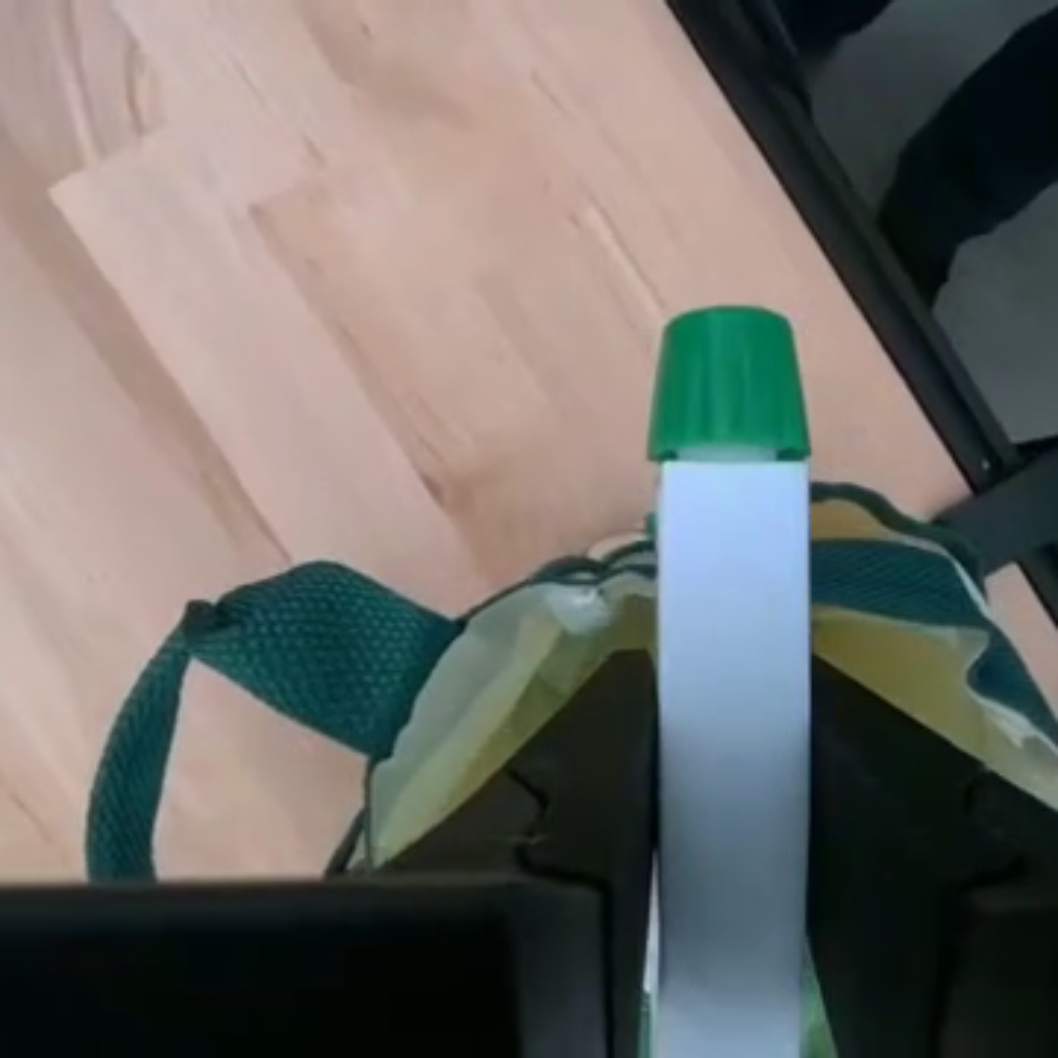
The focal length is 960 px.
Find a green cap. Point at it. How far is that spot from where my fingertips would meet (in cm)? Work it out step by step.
Where the fingertips would meet: at (719, 704), depth ≈ 11.0 cm
Green cap: at (733, 386), depth ≈ 8.9 cm
Forward = object depth − fingertip depth = 8.9 − 11.0 = -2.1 cm
Right of the fingertips ≈ -0.1 cm
Down from the fingertips ≈ -3.3 cm
Distance = √(forward² + right² + down²) = √((-2.1)² + (-0.1)² + (-3.3)²) = 3.9 cm
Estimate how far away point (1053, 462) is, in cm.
31.8
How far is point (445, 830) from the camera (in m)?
0.067
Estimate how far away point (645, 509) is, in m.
0.305
